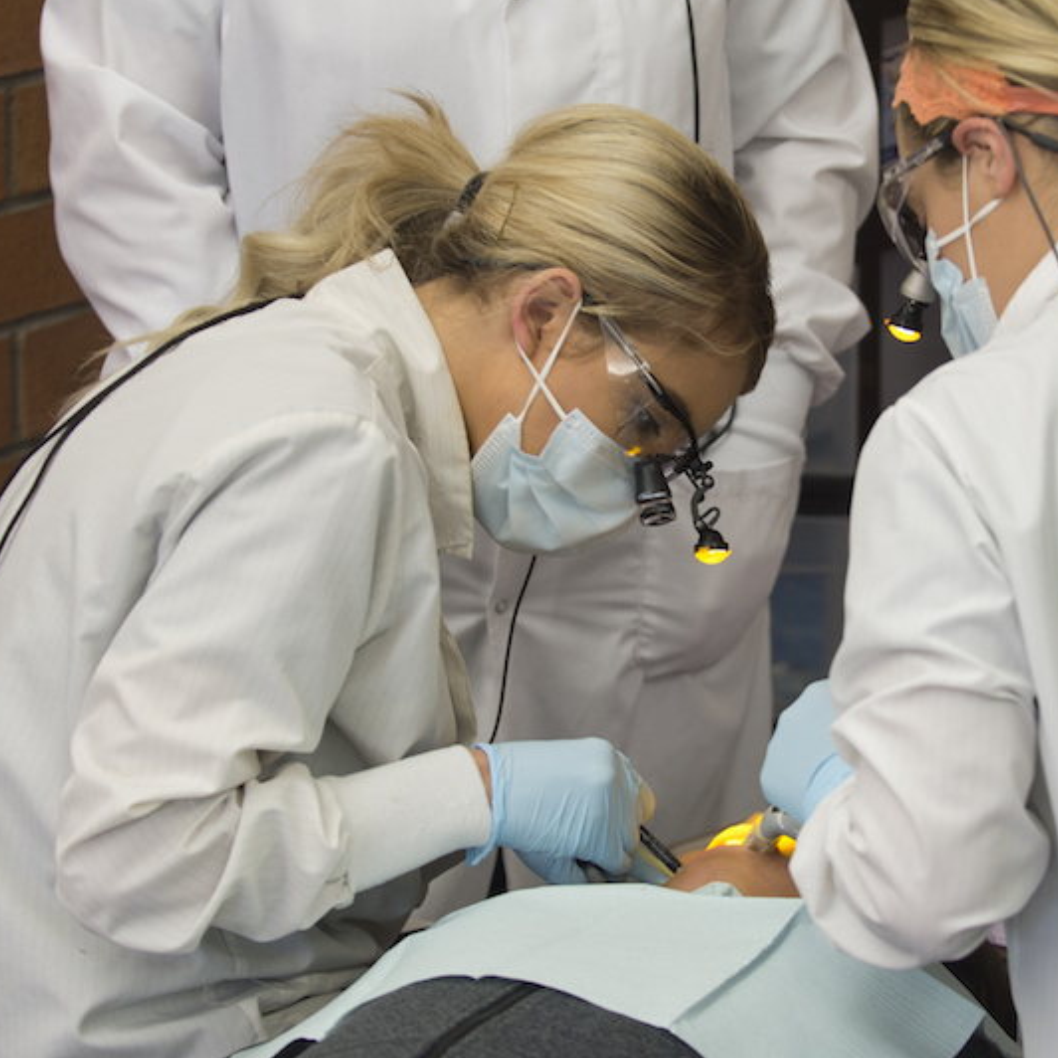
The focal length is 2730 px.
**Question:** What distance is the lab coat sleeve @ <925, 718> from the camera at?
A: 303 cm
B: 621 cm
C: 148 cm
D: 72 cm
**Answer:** C

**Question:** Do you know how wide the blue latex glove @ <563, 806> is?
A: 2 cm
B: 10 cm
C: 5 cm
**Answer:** B

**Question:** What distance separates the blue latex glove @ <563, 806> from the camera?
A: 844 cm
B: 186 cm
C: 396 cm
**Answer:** B

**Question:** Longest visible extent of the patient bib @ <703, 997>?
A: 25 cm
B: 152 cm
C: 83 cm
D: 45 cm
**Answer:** D

